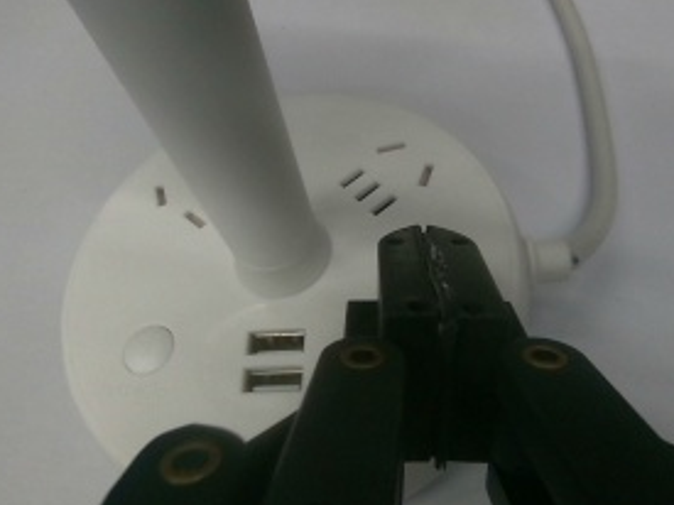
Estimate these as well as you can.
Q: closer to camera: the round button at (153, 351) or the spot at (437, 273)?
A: spot at (437, 273)
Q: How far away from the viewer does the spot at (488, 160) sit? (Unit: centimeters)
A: 17.8
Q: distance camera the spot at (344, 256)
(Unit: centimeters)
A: 13.2
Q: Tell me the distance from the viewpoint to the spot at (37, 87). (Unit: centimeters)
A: 23.4
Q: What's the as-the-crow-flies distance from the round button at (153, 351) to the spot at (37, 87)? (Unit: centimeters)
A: 16.5
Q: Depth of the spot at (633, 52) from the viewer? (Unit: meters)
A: 0.194
